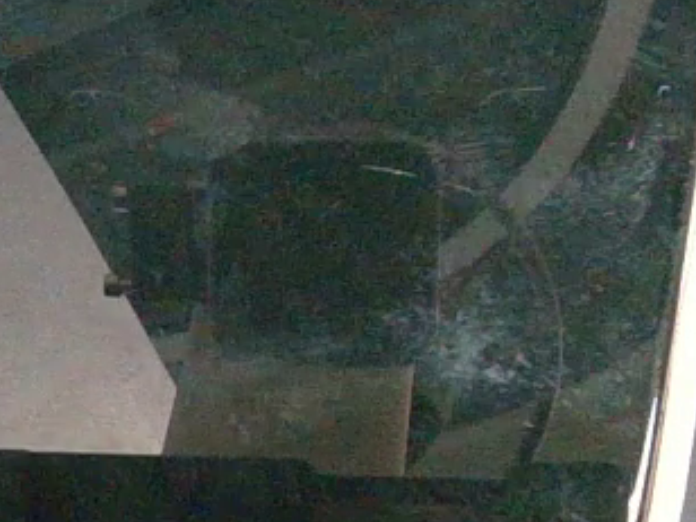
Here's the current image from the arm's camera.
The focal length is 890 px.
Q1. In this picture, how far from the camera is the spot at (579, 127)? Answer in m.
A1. 0.089 m.

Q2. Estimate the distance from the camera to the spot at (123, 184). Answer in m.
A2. 0.087 m.

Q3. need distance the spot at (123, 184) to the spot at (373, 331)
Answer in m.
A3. 0.029 m.

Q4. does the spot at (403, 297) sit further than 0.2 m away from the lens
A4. No.

